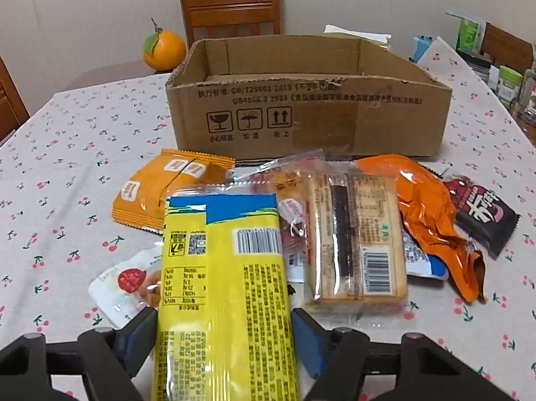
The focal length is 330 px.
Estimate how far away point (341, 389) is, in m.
0.067
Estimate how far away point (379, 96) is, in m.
0.228
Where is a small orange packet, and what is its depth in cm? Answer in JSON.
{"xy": [139, 205], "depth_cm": 22.5}
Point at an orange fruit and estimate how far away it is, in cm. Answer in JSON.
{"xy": [163, 49], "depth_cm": 50.2}
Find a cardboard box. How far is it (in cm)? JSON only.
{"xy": [246, 98], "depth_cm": 23.5}
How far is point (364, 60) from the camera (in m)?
0.402
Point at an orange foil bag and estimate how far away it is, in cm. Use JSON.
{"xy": [428, 210], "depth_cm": 18.3}
